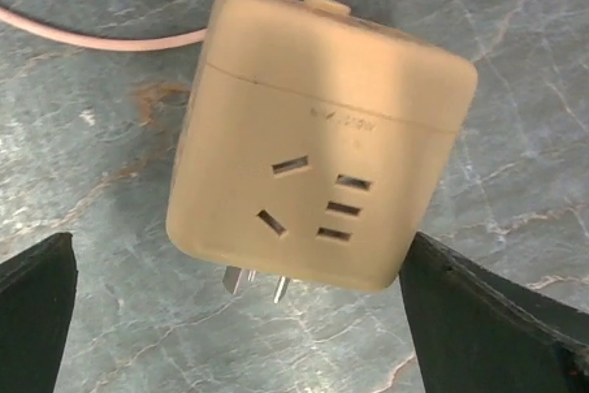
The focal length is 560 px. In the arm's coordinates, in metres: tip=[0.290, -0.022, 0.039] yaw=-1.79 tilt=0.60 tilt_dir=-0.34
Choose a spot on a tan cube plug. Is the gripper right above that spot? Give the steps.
Tan cube plug: pixel (320, 178)
Spot straight below the gripper: (238, 243)
Gap right in the picture ~ 0.016 m
Gap up in the picture ~ 0.024 m
Picture right, in the arm's axes = (cos(yaw), sin(yaw)) = (cos(-1.79), sin(-1.79)) = (-0.217, -0.976)
Picture up, in the arm's axes = (-sin(yaw), cos(yaw)) = (0.976, -0.217)
Move = gap right * picture right + gap up * picture up = 0.016 * (-0.217, -0.976) + 0.024 * (0.976, -0.217) = (0.020, -0.021) m
New position = tip + move = (0.290, -0.022) + (0.020, -0.021) = (0.310, -0.043) m
Length of the move = sqrt(0.020**2 + (-0.021)**2) = 0.029 m
Lined up (within 0.02 m)? 0.029 >= 0.02, so no
